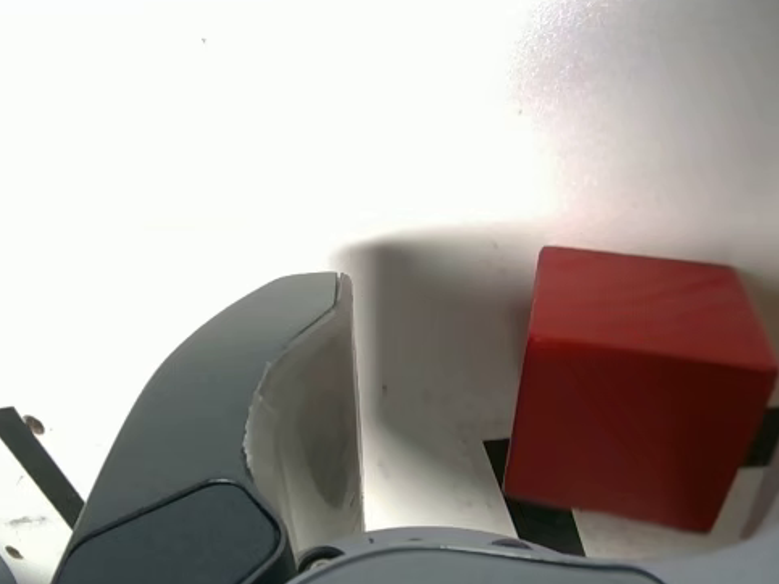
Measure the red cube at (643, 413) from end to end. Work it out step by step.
Real size ≈ 5.4 cm
Edge pixels: (627, 518), (667, 260)
Apparent size = sqrt((667 - 627)^2 + (518 - 260)^2) = 261 px
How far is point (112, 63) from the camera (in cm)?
15.2
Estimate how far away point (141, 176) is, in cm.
16.7
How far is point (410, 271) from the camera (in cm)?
15.7
